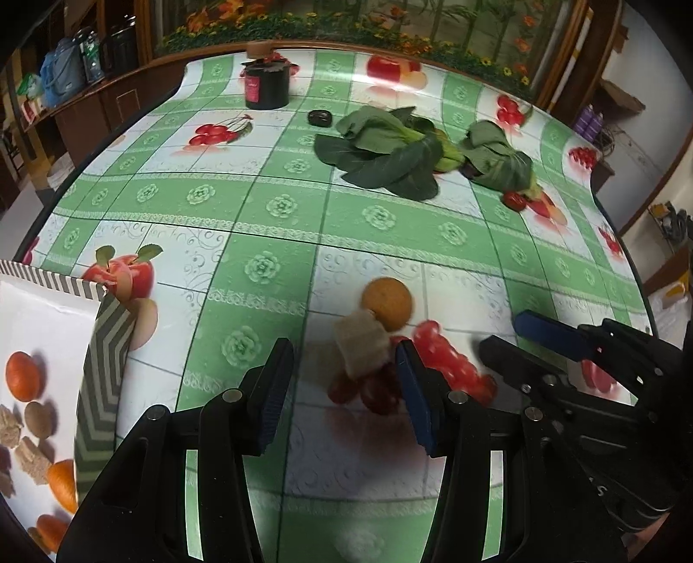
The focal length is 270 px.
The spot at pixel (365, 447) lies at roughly 0.108 m from the camera.
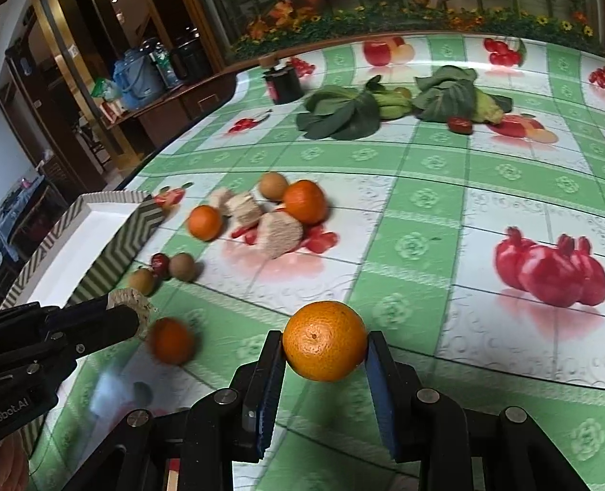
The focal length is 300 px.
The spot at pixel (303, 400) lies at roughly 0.136 m from the camera.
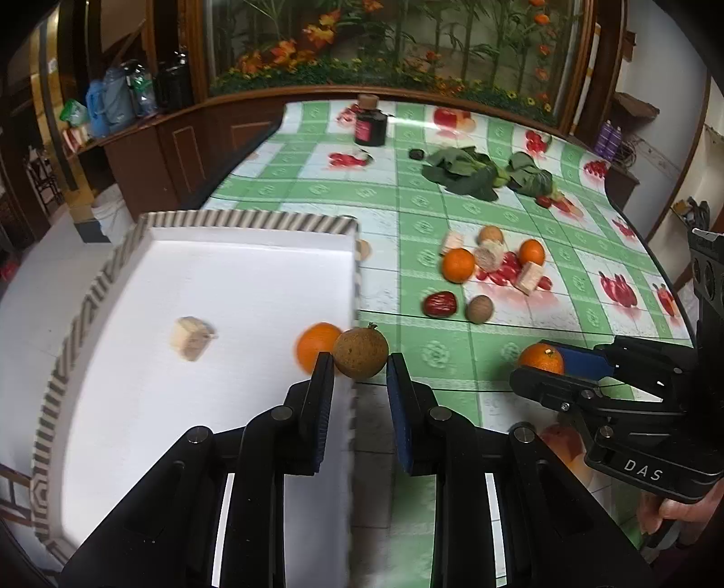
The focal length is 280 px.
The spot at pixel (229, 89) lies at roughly 0.916 m from the camera.
